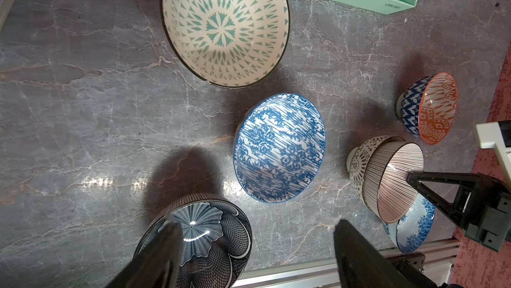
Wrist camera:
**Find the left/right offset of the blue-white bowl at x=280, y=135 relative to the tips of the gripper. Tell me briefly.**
3 cm right, more or less.

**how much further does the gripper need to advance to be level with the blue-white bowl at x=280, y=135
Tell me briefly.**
Around 17 cm forward.

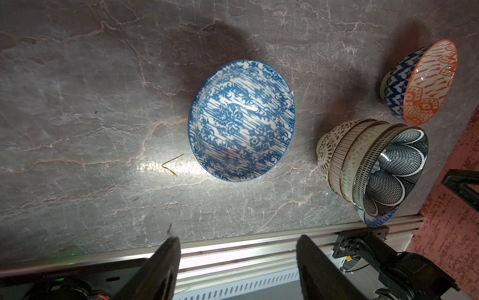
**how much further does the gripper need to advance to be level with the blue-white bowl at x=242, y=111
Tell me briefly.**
Around 15 cm forward.

